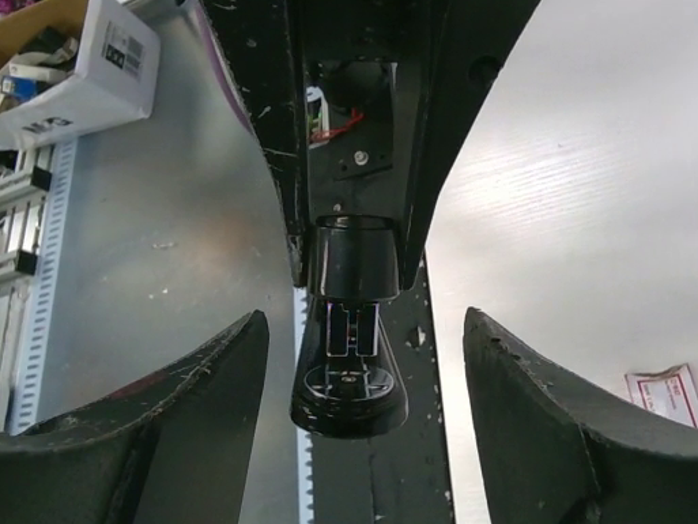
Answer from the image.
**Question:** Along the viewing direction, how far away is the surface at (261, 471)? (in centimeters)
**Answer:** 46.8 centimeters.

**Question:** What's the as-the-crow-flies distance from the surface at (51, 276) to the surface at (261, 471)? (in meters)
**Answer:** 0.393 meters.

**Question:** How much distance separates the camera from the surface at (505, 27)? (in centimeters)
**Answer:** 11.6 centimeters.

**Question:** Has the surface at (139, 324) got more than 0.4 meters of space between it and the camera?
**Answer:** Yep.

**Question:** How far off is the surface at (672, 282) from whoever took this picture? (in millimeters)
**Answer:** 363 millimeters.

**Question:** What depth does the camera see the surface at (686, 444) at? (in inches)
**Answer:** 2.5 inches.

